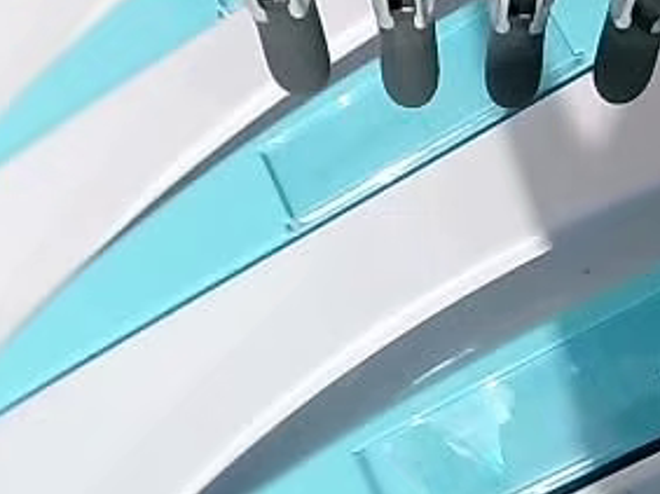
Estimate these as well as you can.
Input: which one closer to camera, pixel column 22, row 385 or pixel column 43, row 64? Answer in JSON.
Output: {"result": "pixel column 22, row 385"}
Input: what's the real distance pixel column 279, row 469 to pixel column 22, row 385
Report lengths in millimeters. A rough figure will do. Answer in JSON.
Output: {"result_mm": 118}
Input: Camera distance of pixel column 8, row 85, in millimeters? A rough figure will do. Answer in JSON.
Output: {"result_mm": 375}
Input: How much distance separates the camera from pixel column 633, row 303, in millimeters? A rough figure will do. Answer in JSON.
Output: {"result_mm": 165}
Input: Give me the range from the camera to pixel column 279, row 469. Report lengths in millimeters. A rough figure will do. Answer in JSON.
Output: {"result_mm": 201}
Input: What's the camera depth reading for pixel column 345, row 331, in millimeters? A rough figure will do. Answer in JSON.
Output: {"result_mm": 206}
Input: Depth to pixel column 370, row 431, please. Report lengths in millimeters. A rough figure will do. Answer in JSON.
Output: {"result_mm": 189}
